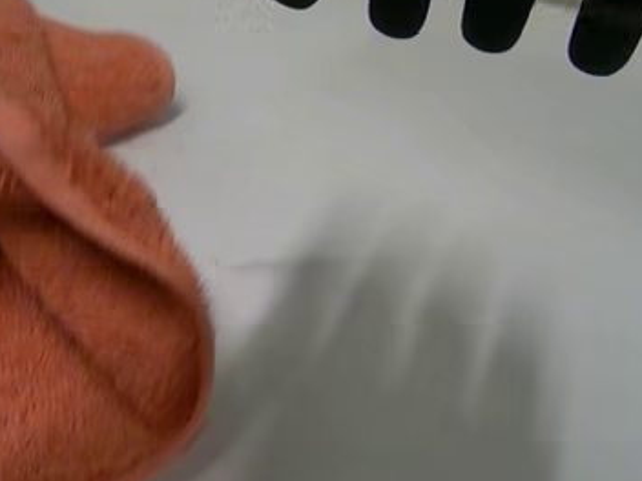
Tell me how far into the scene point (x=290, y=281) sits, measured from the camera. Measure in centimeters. About 24.4 cm.
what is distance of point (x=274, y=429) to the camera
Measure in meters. It's 0.192 m away.
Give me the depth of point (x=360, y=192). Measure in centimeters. About 30.2 cm from the camera.
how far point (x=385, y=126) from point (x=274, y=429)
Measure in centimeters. Best guess: 20.4 cm.
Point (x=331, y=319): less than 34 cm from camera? yep
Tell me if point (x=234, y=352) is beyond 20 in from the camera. nope
